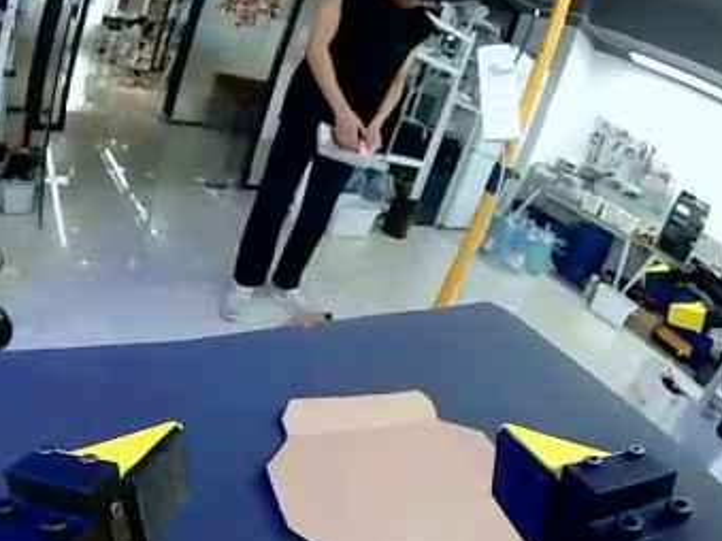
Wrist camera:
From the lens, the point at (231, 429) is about 38 cm away.
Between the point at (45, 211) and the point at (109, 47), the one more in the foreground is the point at (45, 211).
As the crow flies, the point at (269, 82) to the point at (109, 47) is 240 cm.
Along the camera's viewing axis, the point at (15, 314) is 132 cm out.
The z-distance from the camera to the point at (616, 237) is 394 cm.
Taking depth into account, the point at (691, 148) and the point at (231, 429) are 491 cm apart.
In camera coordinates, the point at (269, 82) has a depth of 321 cm.
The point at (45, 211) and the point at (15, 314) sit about 95 cm from each other.
